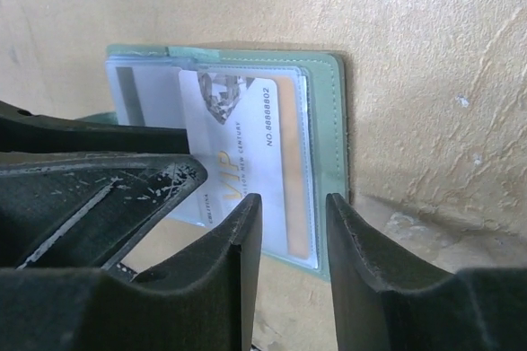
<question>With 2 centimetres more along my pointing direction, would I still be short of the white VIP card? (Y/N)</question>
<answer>Y</answer>
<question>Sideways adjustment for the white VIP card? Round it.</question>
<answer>Left 3 centimetres</answer>
